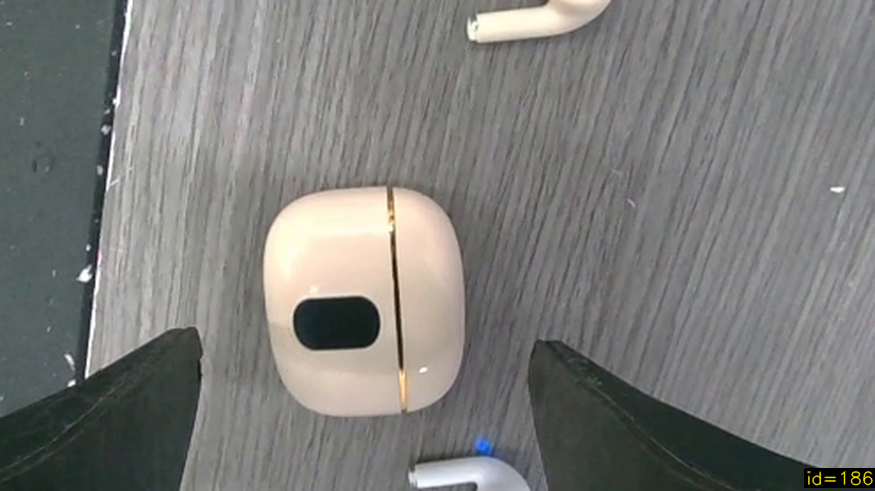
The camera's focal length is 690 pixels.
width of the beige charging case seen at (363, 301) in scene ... 4.3cm.
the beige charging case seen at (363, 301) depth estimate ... 14.8cm.
